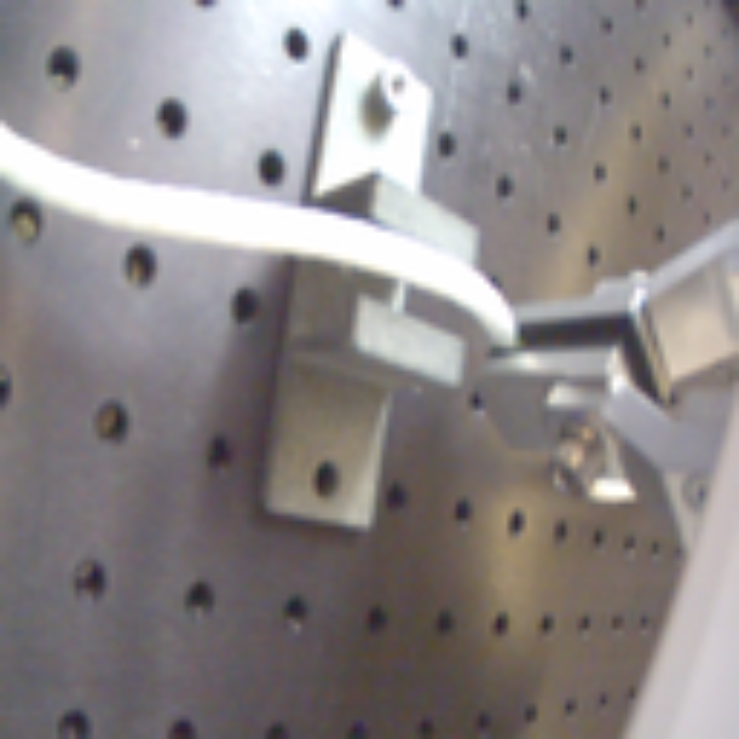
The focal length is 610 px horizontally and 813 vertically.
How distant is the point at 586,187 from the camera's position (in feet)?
0.665

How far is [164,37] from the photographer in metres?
0.115

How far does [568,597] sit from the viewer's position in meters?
0.202

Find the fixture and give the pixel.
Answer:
(366, 297)

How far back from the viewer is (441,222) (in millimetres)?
125

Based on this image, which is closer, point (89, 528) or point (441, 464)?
point (89, 528)

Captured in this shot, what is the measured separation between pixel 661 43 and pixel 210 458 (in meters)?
0.234

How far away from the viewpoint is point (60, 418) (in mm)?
106

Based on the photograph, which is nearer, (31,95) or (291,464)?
(31,95)

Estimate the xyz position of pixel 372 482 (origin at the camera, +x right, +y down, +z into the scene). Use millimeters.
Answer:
(-1, 19, 144)

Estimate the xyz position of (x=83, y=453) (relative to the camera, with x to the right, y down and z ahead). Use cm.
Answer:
(-5.7, 1.2, 10.9)

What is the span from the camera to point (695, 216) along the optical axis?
0.851ft

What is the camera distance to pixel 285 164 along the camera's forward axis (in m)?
0.134

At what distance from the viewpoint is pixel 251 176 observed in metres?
0.129

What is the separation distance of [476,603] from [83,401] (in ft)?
0.386

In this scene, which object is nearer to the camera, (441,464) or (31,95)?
(31,95)

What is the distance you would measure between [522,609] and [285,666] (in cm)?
8.5

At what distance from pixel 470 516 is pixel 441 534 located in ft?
0.040
